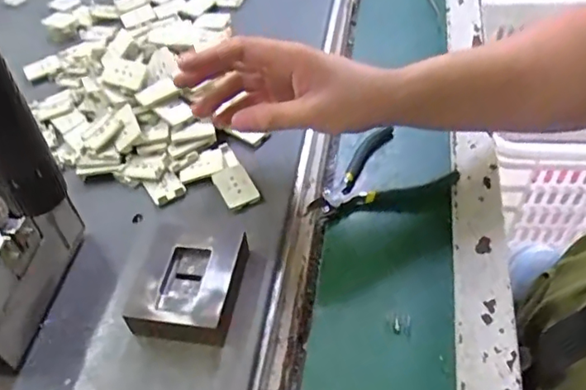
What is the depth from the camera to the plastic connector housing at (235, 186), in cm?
45.8
